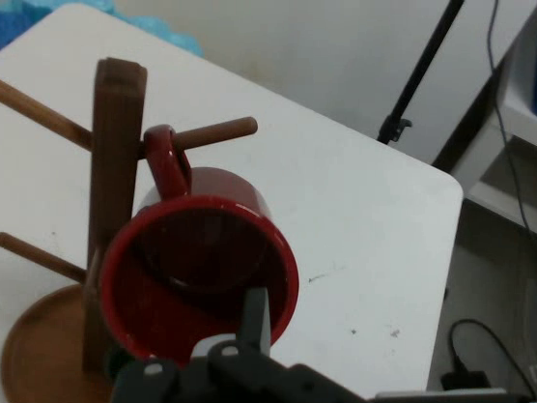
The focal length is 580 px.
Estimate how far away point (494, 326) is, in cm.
139.0
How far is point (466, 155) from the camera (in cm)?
127.5
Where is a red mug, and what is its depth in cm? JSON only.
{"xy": [180, 268], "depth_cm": 35.6}
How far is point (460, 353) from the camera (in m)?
1.310
